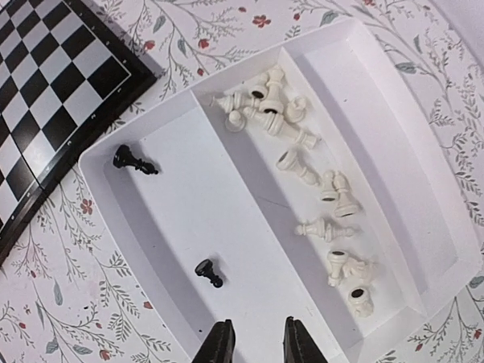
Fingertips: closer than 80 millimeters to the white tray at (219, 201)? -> No
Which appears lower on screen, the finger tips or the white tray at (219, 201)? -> The finger tips
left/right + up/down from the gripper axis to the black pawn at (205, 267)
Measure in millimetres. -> Left: 38 millimeters, down: 52 millimeters
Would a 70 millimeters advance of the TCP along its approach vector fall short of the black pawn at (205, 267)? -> Yes
